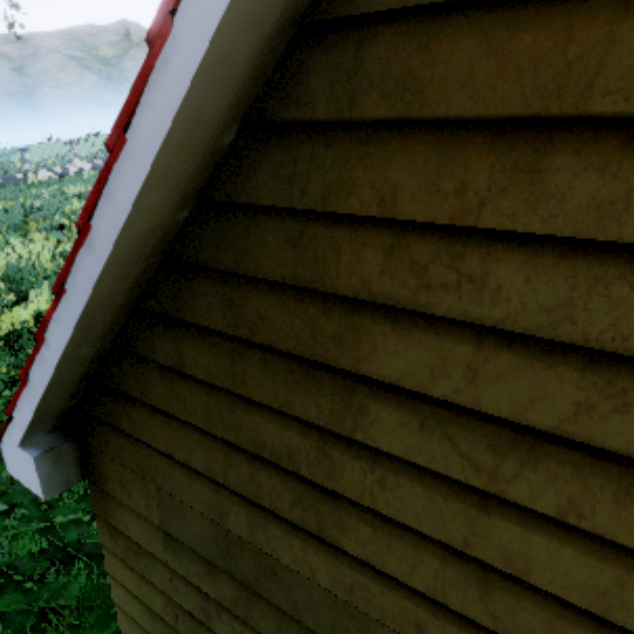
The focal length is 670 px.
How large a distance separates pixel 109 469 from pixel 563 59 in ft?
9.94

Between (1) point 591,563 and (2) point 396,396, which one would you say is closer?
(1) point 591,563

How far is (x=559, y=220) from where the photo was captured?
1623 mm

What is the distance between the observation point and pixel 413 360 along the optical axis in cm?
201

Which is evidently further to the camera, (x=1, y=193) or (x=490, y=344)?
(x=1, y=193)

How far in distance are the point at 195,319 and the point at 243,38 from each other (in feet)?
3.72

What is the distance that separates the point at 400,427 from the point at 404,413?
55 millimetres

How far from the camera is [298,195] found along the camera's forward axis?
6.97ft

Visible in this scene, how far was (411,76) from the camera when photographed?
1779mm

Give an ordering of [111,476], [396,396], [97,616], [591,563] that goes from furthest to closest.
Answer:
[97,616], [111,476], [396,396], [591,563]

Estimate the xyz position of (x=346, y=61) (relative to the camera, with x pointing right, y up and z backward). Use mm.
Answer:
(64, 662, -1895)

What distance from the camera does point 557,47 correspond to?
5.07 ft

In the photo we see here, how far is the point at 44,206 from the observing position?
100.0ft

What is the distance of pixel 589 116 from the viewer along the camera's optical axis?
1.53 m

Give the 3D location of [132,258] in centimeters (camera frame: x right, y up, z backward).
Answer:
(-72, 22, -256)

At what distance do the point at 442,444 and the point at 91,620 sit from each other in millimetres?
6233

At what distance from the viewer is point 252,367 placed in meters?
2.53

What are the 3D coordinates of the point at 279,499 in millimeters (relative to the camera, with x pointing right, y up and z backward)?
(-159, -746, -2645)

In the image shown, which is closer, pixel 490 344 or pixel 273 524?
pixel 490 344

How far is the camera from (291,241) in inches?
86.9

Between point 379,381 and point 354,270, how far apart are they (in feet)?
1.17

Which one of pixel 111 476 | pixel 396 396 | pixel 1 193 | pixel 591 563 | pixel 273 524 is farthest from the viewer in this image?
pixel 1 193

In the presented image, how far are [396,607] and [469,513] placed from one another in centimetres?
59
